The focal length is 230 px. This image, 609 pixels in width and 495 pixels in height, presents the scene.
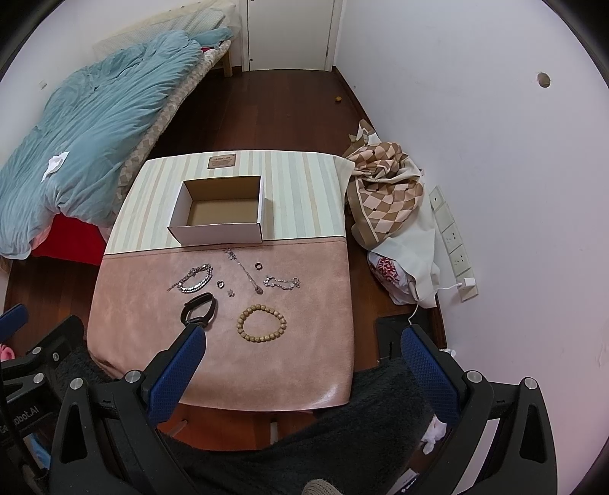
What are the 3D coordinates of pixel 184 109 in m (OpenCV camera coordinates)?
(-0.955, -1.210, 1.438)

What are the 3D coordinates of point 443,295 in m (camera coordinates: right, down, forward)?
(0.544, 0.141, 0.783)

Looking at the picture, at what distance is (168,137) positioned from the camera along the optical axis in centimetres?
126.6

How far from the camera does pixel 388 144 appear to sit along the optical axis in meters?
0.85

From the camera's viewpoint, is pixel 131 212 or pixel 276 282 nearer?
pixel 276 282

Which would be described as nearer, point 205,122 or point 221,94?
point 205,122

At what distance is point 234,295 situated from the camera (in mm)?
415

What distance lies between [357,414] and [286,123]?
1.57 meters

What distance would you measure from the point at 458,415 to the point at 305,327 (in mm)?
358

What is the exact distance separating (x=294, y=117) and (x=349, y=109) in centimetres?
47.7

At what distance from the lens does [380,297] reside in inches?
35.63

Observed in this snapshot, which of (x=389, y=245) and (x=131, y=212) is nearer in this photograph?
(x=131, y=212)

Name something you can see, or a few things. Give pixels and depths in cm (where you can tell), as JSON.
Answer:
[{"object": "pink mat", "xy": [305, 362], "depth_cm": 37.5}, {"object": "empty white box", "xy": [221, 208], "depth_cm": 49.1}, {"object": "thin necklace", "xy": [244, 270]}, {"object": "black wristband", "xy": [199, 309], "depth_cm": 39.7}, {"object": "blue duvet", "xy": [84, 122]}, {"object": "sparkly bracelet", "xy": [282, 283]}]

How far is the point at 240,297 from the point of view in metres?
0.41

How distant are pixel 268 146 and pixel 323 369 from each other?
4.092 ft

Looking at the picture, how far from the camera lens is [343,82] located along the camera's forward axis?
166.6cm

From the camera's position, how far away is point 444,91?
58.5cm

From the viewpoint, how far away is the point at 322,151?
4.158 feet
